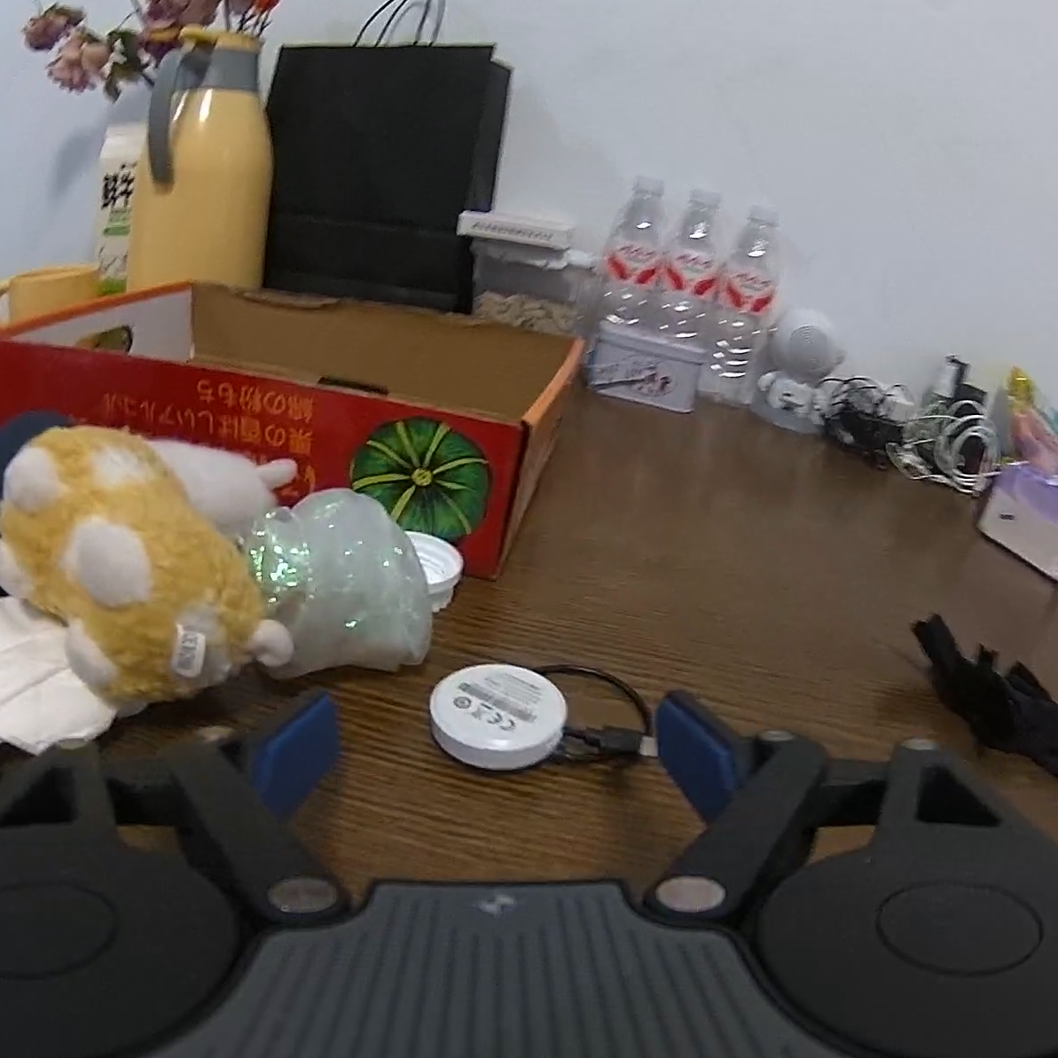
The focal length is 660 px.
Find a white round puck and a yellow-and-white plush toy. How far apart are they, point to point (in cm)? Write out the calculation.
White round puck: at (490, 716), depth ≈ 18.7 cm
Yellow-and-white plush toy: at (121, 527), depth ≈ 14.1 cm
Difference across the image ≈ 10.4 cm
Depth difference = 18.7 − 14.1 = 4.6 cm
Straight-line distance = √(difference across the image² + depth difference²) = √(10.4² + 4.6²) = 11.4 cm
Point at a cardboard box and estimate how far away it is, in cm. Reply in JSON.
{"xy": [436, 415], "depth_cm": 24.8}
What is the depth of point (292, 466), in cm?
25.3
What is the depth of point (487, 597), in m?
0.270
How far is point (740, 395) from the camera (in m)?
0.681
